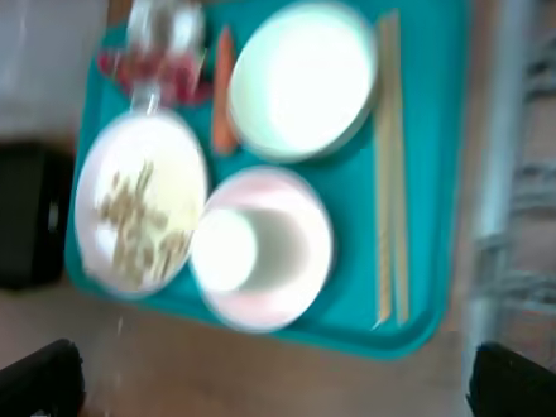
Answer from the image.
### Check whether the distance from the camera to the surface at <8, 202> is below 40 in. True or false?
true

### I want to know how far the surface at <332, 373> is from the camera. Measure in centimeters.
32.7 cm

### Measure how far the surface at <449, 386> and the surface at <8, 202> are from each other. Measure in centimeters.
58.0 cm

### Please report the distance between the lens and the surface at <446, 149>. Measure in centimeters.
30.0 cm

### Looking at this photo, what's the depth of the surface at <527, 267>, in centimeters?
26.8 cm

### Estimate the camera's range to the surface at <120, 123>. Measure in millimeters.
436 mm

